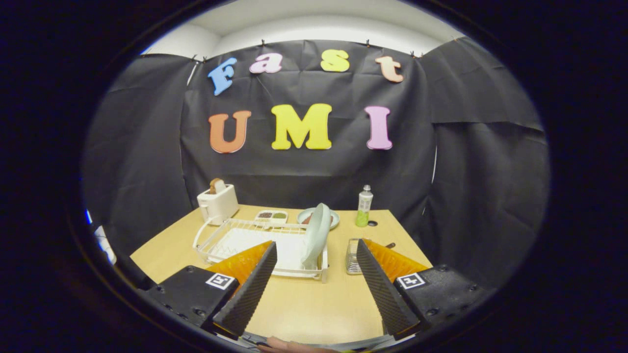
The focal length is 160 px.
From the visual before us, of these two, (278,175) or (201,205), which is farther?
(278,175)

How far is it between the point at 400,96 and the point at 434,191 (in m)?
0.742

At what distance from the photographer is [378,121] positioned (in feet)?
2.695

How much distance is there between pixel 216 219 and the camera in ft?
1.833

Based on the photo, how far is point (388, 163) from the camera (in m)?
0.889

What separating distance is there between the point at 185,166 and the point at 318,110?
3.292 ft

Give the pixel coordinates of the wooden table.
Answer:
(304, 304)

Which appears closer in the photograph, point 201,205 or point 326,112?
point 201,205

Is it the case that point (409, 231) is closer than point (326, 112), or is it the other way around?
point (326, 112)

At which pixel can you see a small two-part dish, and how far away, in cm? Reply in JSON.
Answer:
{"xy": [271, 215], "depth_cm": 72.4}

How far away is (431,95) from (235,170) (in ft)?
4.728

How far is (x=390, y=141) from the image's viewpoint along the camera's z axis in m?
0.854

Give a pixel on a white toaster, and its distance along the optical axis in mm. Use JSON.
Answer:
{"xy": [217, 203], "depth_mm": 558}

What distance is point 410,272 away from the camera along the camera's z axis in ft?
0.241

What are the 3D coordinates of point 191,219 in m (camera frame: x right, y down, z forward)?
(-0.627, 0.220, 0.565)

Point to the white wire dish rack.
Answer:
(230, 235)

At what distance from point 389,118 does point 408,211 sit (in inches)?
28.13

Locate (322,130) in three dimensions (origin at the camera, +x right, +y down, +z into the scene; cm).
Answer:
(2.0, -31.8, 84.0)

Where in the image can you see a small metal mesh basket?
(352,256)

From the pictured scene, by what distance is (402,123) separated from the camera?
32.90 inches

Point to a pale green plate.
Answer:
[317,234]

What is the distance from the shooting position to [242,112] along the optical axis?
0.777 metres

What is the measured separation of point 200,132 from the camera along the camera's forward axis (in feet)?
2.540
